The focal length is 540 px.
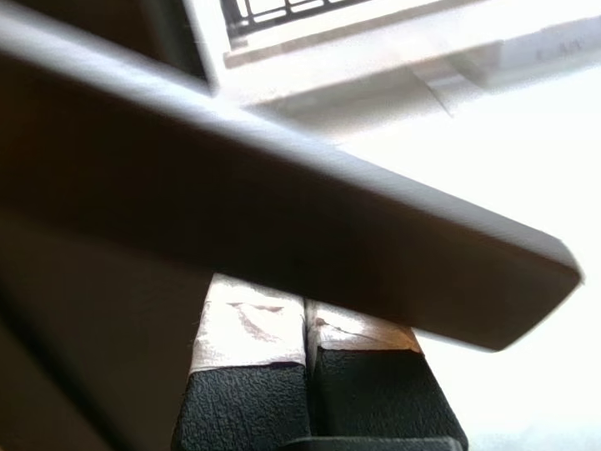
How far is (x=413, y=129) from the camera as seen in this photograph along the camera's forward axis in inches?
65.61

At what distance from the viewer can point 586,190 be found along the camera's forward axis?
56.34 inches

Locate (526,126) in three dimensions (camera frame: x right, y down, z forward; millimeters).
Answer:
(633, -282, 1613)

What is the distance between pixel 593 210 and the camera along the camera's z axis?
1.39 m

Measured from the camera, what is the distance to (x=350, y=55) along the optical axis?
1.79 m

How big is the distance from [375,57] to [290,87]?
0.29 meters

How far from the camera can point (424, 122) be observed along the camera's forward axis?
1.68 metres

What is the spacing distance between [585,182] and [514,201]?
0.605 ft

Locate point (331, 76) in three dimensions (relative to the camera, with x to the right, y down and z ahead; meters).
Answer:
(0.097, -0.493, 1.811)

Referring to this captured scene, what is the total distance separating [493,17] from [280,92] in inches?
28.99

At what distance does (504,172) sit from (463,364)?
58.7cm

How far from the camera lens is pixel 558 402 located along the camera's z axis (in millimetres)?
1076

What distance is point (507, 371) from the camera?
1.13 m

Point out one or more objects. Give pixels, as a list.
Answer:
- dark lever handle (205,183)

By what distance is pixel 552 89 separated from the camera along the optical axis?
5.624ft
